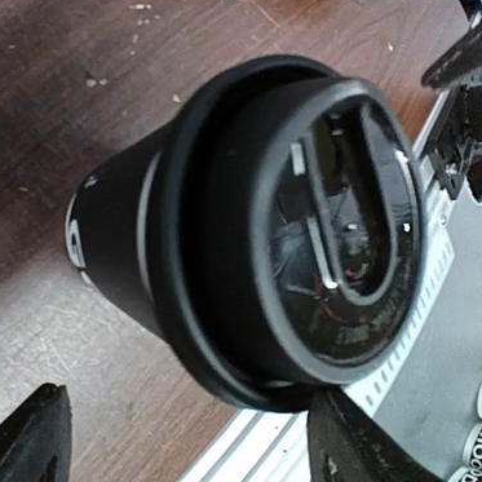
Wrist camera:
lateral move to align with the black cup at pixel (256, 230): right by 11 millimeters
